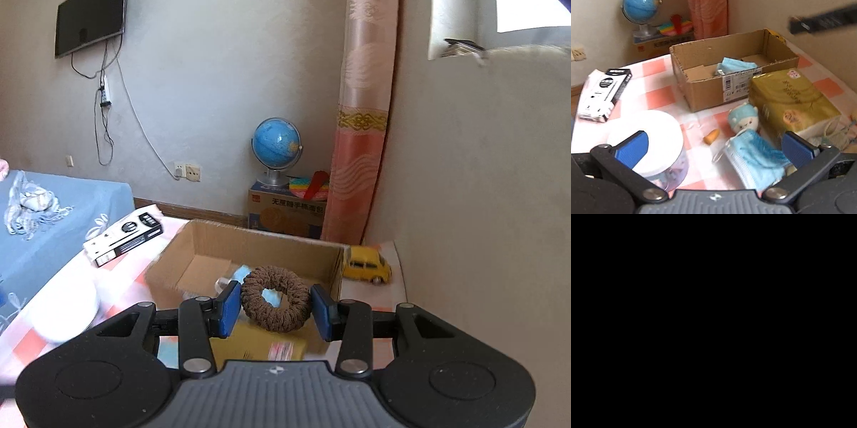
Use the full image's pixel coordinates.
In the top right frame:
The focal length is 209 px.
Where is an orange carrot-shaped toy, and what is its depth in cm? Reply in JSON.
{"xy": [712, 136], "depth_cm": 30.9}
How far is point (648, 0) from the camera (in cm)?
97.1
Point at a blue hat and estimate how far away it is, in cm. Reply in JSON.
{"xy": [739, 113], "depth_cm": 30.3}
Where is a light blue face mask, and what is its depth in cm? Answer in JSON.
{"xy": [756, 154], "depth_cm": 26.1}
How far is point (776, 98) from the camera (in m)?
0.30
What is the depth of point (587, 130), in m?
0.34
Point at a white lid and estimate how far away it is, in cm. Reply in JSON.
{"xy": [659, 142], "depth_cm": 23.7}
